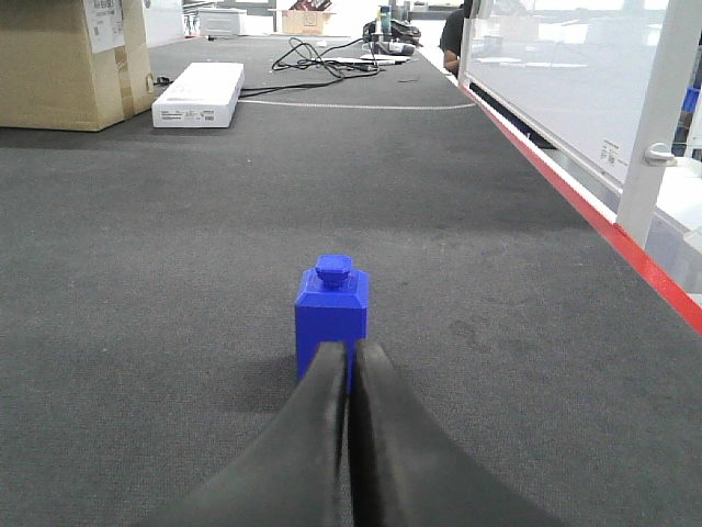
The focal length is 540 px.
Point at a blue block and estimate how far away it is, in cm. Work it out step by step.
Pixel: (332, 296)
Edges: (295, 319), (367, 323)
Apparent span = √((367 − 295)² + (323 − 319)²) = 72 px
Physical span ≈ 4.4 cm
Depth = focal length × physical span ÷ apparent span = 540 × 4.4 ÷ 72 = 33.0 cm
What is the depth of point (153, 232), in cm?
59.8
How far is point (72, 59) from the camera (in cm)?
93.0
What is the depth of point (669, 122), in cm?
58.6
